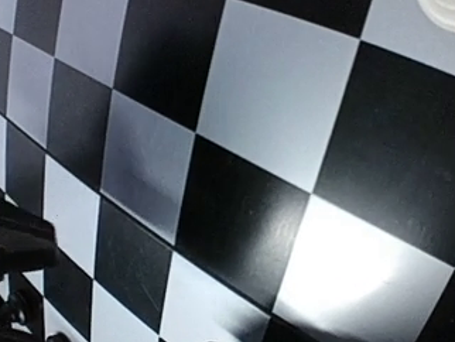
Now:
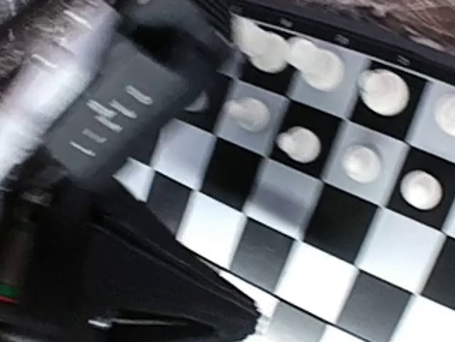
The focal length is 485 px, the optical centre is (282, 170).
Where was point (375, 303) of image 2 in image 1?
out of view
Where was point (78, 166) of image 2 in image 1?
moved
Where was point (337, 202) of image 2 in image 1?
[397, 95]
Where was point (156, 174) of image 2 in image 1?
[56, 66]
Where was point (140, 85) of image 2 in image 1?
moved
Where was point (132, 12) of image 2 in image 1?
moved
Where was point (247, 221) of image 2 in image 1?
[198, 147]
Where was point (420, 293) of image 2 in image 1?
out of view
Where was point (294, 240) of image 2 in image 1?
[297, 194]
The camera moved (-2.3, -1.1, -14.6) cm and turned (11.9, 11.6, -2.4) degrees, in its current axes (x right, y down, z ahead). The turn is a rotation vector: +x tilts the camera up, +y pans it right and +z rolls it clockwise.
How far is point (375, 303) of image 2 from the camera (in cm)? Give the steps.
Match in image 1: out of view, so can't triangulate
Estimated depth ≈ 22.4 cm
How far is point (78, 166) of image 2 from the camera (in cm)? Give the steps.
Match in image 1: it moved, so can't triangulate
Estimated depth ≈ 10.6 cm
